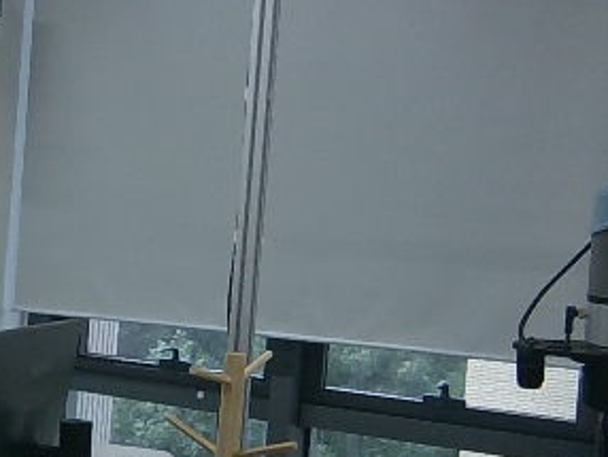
What depth does the camera see pixel (x=37, y=20) at? 3.02 m
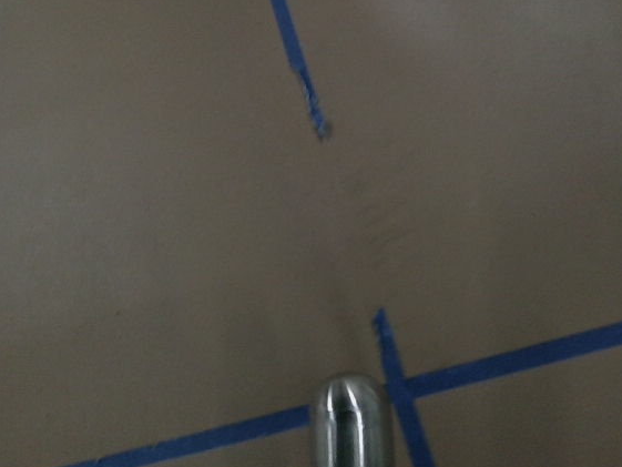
What depth does the camera see pixel (x=456, y=297) at? 0.26 m
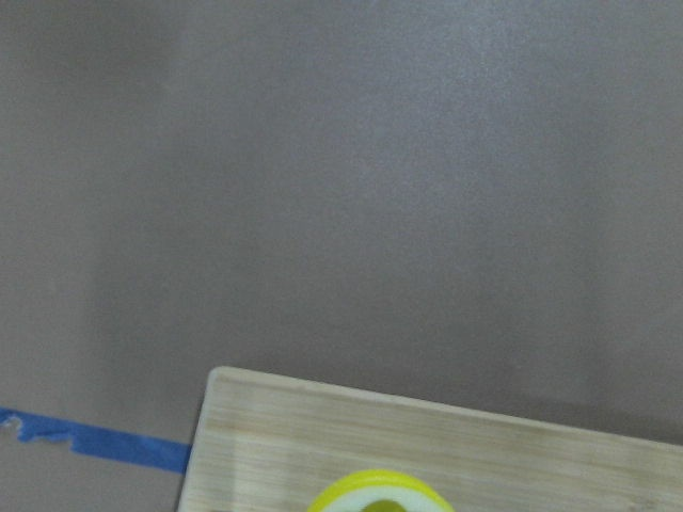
What depth does the camera see pixel (x=278, y=84) at? 0.21 m
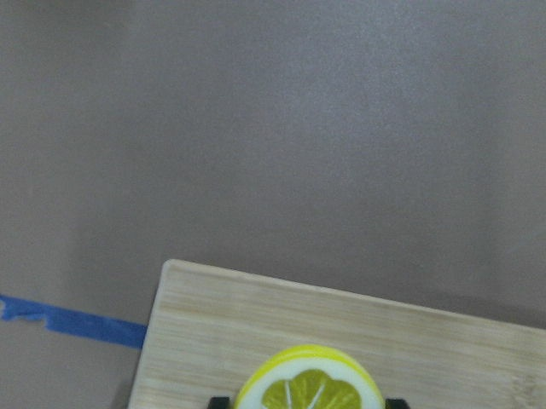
What depth does the camera see pixel (x=72, y=43) at? 0.19 m
